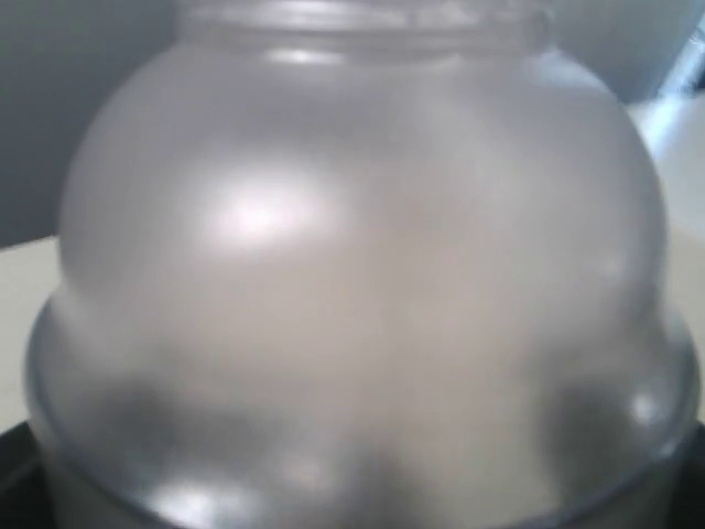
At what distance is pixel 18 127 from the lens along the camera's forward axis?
0.729 meters

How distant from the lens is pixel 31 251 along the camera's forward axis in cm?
54.7

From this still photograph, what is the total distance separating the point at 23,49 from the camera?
69.3cm

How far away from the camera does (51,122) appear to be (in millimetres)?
739
